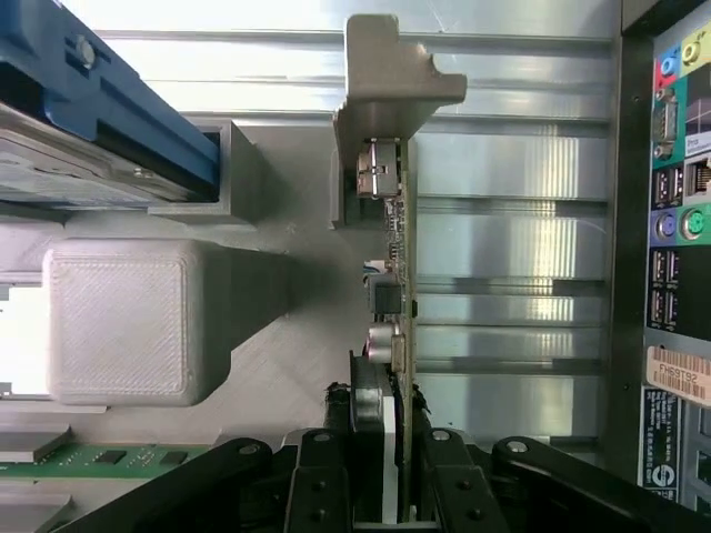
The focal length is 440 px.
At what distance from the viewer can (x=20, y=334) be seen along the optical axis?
196 mm

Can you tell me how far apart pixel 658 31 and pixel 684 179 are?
69 mm

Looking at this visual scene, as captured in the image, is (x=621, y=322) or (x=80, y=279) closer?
(x=80, y=279)

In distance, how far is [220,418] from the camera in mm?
213

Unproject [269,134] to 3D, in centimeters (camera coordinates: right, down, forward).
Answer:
(-4.1, -6.6, 21.2)

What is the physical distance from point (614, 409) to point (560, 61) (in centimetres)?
16.9

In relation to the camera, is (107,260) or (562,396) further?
(562,396)

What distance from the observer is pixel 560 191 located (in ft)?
0.70

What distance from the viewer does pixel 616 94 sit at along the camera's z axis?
0.20 metres

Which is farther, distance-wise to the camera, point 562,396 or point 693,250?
point 562,396

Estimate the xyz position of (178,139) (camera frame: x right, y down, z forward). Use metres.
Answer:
(-0.055, -0.042, 0.137)

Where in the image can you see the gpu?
[402,278]

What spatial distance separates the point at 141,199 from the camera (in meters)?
0.17

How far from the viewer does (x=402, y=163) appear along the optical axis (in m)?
0.12

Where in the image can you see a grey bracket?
[384,106]

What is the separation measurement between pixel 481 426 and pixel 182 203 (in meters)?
0.17

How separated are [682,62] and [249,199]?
0.19m

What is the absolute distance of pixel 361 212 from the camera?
0.669 feet

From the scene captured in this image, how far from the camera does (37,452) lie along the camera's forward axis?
0.624 feet
